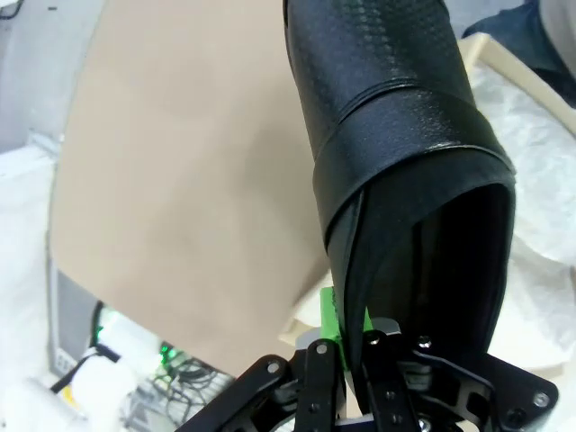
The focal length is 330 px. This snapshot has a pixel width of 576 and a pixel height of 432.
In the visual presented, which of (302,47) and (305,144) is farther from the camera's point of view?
(305,144)

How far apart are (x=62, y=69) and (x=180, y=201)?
1550mm

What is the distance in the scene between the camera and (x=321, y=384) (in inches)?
3.55

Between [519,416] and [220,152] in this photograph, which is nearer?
[519,416]

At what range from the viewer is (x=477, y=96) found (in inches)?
9.80

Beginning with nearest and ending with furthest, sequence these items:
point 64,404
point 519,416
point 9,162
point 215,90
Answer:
1. point 519,416
2. point 215,90
3. point 64,404
4. point 9,162

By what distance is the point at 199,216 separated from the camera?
1.392ft

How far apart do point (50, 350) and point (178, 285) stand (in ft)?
8.20

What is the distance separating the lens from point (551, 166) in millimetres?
243

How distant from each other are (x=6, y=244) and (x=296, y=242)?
5.584 ft

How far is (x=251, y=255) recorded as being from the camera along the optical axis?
0.43 meters

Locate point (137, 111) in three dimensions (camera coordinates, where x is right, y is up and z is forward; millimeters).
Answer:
(-201, 145, 383)

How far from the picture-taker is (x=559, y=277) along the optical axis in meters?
0.29

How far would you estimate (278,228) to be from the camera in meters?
0.41

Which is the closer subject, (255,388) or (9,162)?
(255,388)

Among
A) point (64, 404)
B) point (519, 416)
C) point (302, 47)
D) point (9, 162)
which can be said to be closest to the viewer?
point (519, 416)

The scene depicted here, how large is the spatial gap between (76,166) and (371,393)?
0.52 meters

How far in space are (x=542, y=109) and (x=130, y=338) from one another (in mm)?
777

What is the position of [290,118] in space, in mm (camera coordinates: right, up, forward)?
(1, 117, 360)

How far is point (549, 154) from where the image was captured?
0.24 metres

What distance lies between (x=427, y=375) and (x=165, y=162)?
39.5cm

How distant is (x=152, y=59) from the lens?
1.164 feet

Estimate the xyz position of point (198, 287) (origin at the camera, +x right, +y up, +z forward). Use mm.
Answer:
(-135, -99, 468)
